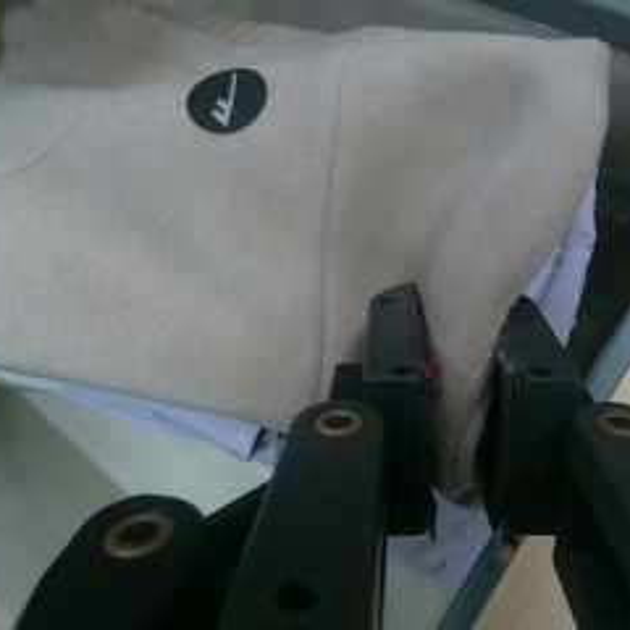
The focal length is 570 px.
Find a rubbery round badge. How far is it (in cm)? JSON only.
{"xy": [224, 101], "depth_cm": 14.8}
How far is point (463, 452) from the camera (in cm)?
9.1
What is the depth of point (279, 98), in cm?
14.2
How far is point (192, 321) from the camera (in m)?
0.135
